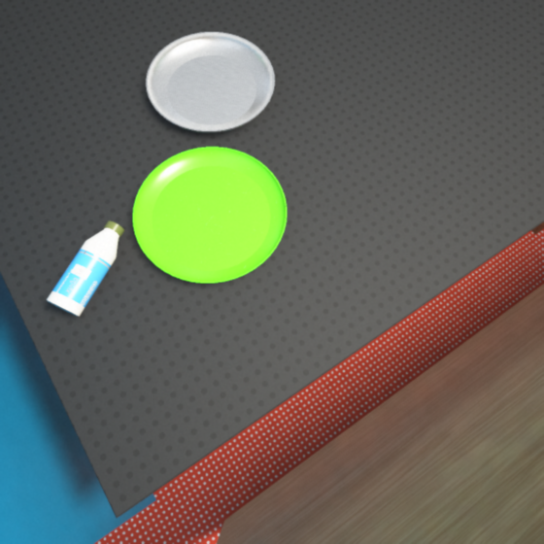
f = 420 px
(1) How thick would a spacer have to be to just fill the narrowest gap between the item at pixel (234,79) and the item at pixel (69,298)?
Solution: Approximately 8.9 in
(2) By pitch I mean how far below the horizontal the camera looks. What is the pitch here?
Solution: Approximately 69 deg
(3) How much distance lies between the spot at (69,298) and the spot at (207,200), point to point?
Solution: Approximately 11.0 in
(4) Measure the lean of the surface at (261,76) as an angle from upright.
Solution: Approximately 64 deg
